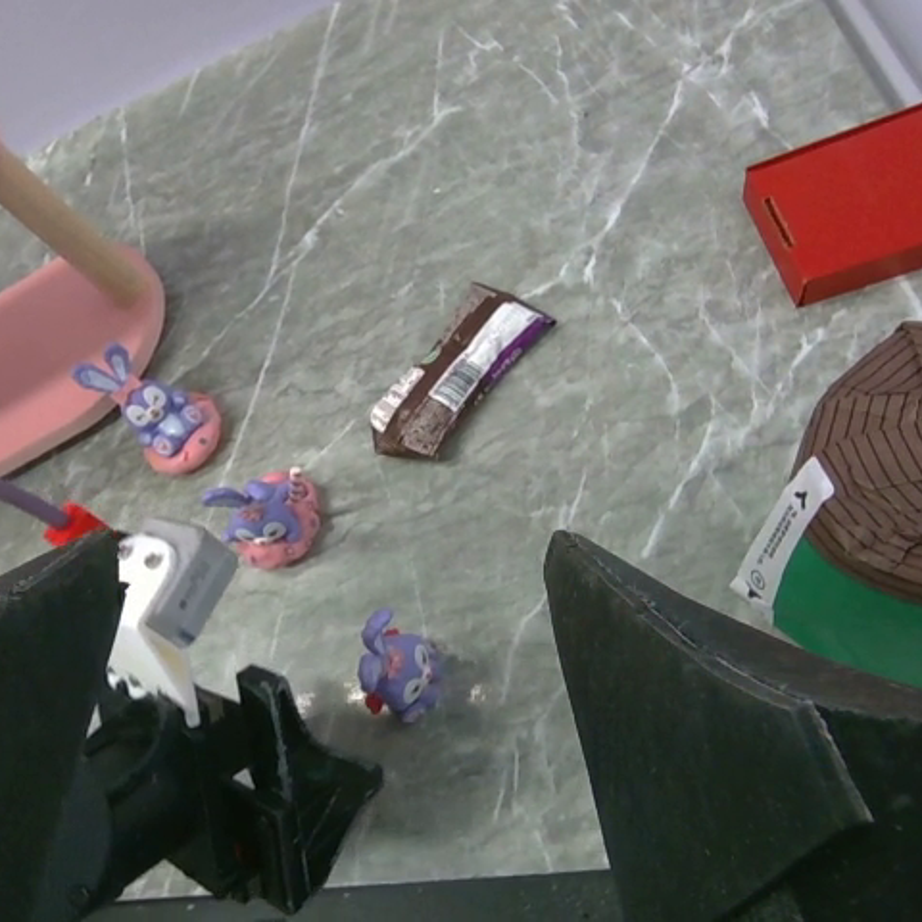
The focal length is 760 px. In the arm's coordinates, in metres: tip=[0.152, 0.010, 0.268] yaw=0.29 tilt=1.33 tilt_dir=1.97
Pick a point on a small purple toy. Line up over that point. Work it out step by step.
Small purple toy: pixel (402, 667)
Spot straight below the gripper: (572, 704)
Offset right in the image ≈ -0.069 m
Offset up in the image ≈ 0.014 m
Image right, in the arm's axes = (cos(yaw), sin(yaw)) = (cos(0.29), sin(0.29)) = (0.958, 0.286)
Image up, in the arm's axes = (-sin(yaw), cos(yaw)) = (-0.286, 0.958)
Move = offset right × image right + offset up × image up = -0.069 × (0.958, 0.286) + 0.014 × (-0.286, 0.958) = (-0.070, -0.006) m
New position = tip + move = (0.152, 0.010) + (-0.070, -0.006) = (0.082, 0.004) m
Distance to move = √((-0.070)² + (-0.006)²) = 0.070 m
Lined up before moving (within 0.02 m)? 0.070 ≥ 0.02, so no
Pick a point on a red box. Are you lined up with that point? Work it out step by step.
Red box: pixel (853, 210)
Spot straight below the gripper: (572, 704)
Offset right in the image ≈ 0.173 m
Offset up in the image ≈ 0.234 m
Image right, in the arm's axes = (cos(yaw), sin(yaw)) = (cos(0.29), sin(0.29)) = (0.958, 0.286)
Image up, in the arm's axes = (-sin(yaw), cos(yaw)) = (-0.286, 0.958)
Move = offset right × image right + offset up × image up = 0.173 × (0.958, 0.286) + 0.234 × (-0.286, 0.958) = (0.099, 0.274) m
New position = tip + move = (0.152, 0.010) + (0.099, 0.274) = (0.251, 0.284) m
Distance to move = √(0.099² + 0.274²) = 0.291 m
Lined up (within 0.02 m)? 0.291 ≥ 0.02, so no
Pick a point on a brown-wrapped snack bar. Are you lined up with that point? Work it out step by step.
Brown-wrapped snack bar: pixel (494, 327)
Spot straight below the gripper: (572, 704)
Offset right in the image ≈ -0.019 m
Offset up in the image ≈ 0.215 m
Image right, in the arm's axes = (cos(yaw), sin(yaw)) = (cos(0.29), sin(0.29)) = (0.958, 0.286)
Image up, in the arm's axes = (-sin(yaw), cos(yaw)) = (-0.286, 0.958)
Move = offset right × image right + offset up × image up = -0.019 × (0.958, 0.286) + 0.215 × (-0.286, 0.958) = (-0.080, 0.201) m
New position = tip + move = (0.152, 0.010) + (-0.080, 0.201) = (0.072, 0.211) m
Distance to move = √((-0.080)² + 0.201²) = 0.216 m
Lined up (within 0.02 m)? 0.216 ≥ 0.02, so no
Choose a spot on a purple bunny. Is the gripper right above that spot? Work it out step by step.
Purple bunny: pixel (162, 413)
Spot straight below the gripper: (572, 704)
Offset right in the image ≈ -0.247 m
Offset up in the image ≈ 0.196 m
Image right, in the arm's axes = (cos(yaw), sin(yaw)) = (cos(0.29), sin(0.29)) = (0.958, 0.286)
Image up, in the arm's axes = (-sin(yaw), cos(yaw)) = (-0.286, 0.958)
Move = offset right × image right + offset up × image up = -0.247 × (0.958, 0.286) + 0.196 × (-0.286, 0.958) = (-0.293, 0.117) m
New position = tip + move = (0.152, 0.010) + (-0.293, 0.117) = (-0.141, 0.127) m
Distance to move = √((-0.293)² + 0.117²) = 0.315 m
Lined up (within 0.02 m)? 0.315 ≥ 0.02, so no
